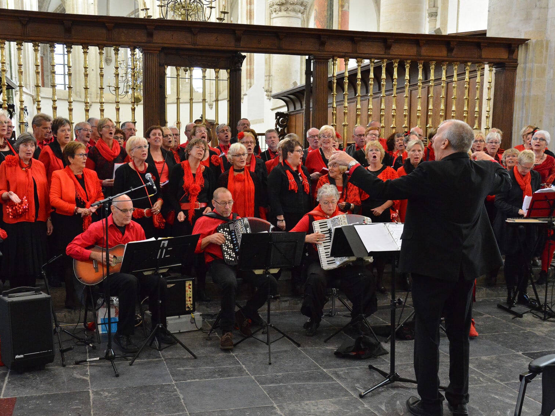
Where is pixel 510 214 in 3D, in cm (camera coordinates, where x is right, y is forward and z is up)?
(285, 685, -7)

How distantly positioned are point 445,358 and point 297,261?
1.57m

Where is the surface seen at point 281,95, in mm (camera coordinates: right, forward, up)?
(103, 14606, 2988)

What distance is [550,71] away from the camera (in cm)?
932

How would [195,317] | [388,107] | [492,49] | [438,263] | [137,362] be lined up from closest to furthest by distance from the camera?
[438,263] → [137,362] → [195,317] → [492,49] → [388,107]

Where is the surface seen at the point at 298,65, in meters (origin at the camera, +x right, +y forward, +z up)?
(0.69, 17.94, 4.66)

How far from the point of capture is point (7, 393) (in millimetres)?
3994

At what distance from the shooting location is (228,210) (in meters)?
5.42

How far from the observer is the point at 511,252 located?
22.4 feet

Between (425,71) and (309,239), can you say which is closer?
(309,239)

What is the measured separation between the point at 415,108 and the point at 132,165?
21.1ft

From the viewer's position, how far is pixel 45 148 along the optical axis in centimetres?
587

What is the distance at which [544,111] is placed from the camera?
9.43 m

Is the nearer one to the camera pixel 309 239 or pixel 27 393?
pixel 27 393

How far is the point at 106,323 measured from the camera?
5.37 meters

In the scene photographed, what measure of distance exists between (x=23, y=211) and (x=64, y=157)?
712 mm

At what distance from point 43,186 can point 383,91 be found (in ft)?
16.6

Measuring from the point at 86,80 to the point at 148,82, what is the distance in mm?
844

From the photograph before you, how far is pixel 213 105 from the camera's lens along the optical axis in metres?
24.5

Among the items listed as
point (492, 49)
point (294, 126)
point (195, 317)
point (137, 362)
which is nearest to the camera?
point (137, 362)

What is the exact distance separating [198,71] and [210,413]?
24.1m

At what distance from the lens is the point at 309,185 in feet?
21.0

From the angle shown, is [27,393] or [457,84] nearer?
[27,393]
